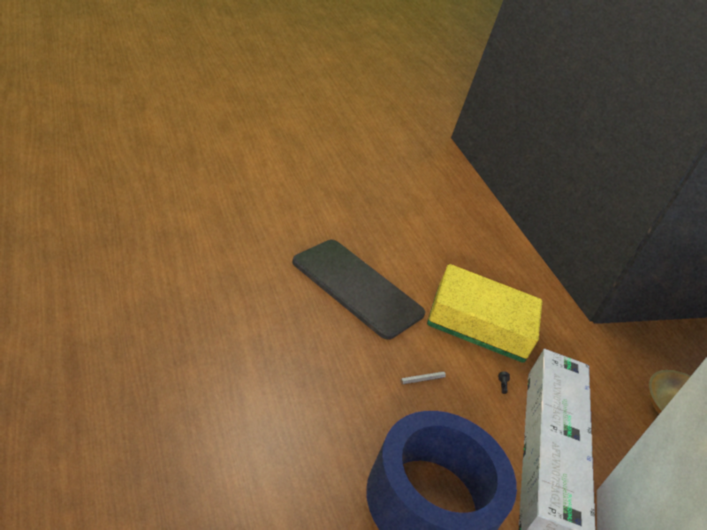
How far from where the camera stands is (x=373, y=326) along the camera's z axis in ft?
2.235

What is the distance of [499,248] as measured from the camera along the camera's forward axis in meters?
0.860

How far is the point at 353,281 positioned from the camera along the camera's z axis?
0.725 m

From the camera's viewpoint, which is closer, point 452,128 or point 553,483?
point 553,483

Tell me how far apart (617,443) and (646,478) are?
0.137 metres

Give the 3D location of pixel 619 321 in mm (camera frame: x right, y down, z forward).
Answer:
(309, 65, 800)

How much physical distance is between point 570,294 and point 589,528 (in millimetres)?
352

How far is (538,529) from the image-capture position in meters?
0.525

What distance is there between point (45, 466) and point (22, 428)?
3.9cm

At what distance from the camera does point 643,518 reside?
1.626ft

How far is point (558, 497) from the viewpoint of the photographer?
1.750ft

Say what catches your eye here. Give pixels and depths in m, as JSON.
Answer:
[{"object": "sponge", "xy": [486, 314], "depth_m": 0.693}, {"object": "phone", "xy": [359, 289], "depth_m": 0.718}]

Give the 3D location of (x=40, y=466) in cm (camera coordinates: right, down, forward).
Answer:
(-22.4, 14.4, 49.0)

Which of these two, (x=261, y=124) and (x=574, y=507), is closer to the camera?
(x=574, y=507)

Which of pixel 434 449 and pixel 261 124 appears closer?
pixel 434 449

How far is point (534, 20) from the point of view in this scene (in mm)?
876

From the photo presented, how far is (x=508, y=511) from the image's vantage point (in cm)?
50.2

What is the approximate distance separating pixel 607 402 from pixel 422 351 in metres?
0.194
